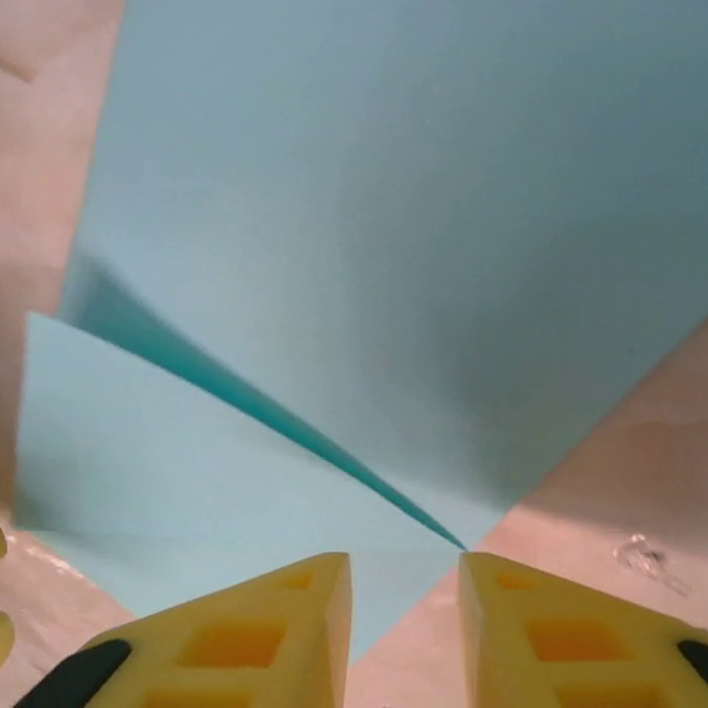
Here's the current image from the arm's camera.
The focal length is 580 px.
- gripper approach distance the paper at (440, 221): 20 millimeters
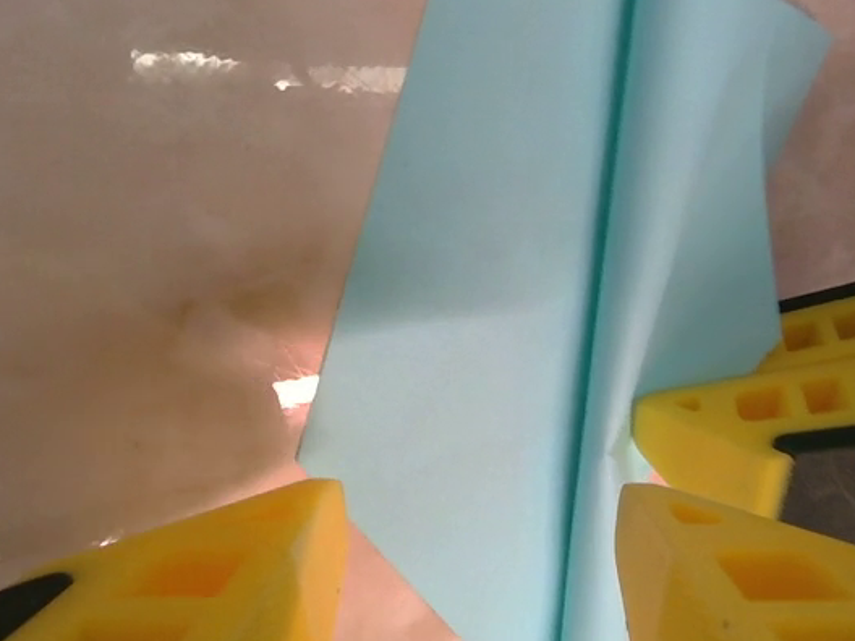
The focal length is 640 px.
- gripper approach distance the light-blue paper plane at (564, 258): 41 millimeters
